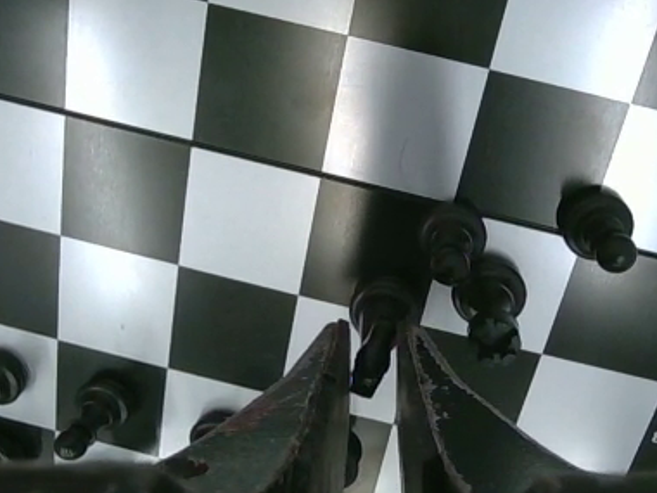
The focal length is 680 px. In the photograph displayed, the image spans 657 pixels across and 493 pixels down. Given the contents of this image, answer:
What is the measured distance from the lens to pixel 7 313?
7.57 inches

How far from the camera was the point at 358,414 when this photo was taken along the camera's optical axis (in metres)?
0.183

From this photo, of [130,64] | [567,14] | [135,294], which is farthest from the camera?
[135,294]

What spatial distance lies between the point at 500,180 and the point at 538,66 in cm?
2.6

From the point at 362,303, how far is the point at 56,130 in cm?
8.5

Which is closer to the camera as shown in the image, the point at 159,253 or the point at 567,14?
the point at 567,14

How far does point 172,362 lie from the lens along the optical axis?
188 millimetres

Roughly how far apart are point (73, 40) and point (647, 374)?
0.159 meters

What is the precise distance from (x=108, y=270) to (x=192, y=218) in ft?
0.094

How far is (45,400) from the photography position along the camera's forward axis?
20.1 cm

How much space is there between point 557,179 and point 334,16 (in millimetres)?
61

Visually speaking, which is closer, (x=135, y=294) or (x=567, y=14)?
(x=567, y=14)

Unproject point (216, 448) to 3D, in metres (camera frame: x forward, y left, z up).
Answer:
(0.082, 0.013, -0.024)

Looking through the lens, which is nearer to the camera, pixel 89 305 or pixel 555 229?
pixel 555 229

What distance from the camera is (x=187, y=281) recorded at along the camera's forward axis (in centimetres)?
17.7

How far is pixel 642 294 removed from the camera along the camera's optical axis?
0.511 feet

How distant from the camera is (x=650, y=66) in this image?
13.7 centimetres

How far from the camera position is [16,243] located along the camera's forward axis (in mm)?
183

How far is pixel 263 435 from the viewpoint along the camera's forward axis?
3.41 inches

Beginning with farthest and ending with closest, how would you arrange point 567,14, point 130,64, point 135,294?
point 135,294 > point 130,64 > point 567,14

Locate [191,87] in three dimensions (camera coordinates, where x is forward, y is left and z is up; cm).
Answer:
(15.8, 3.1, 3.6)

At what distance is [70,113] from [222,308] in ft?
0.197

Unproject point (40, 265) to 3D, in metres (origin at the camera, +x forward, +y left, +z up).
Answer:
(0.184, 0.075, -0.005)
